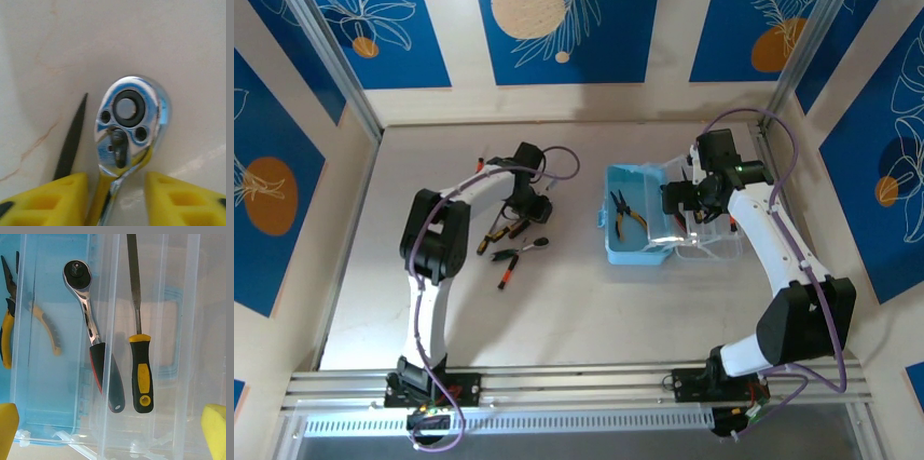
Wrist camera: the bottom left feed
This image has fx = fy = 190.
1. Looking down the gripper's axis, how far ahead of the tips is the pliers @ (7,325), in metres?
approx. 0.166 metres
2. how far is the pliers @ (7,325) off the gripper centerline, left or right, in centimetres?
left by 13.9 centimetres
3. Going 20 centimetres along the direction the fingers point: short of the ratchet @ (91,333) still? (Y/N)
N
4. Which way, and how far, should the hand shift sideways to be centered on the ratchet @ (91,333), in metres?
left by 0.017 metres
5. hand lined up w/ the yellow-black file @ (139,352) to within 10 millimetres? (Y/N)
N
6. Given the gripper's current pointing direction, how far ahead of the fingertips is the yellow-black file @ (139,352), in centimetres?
approx. 5.6 centimetres
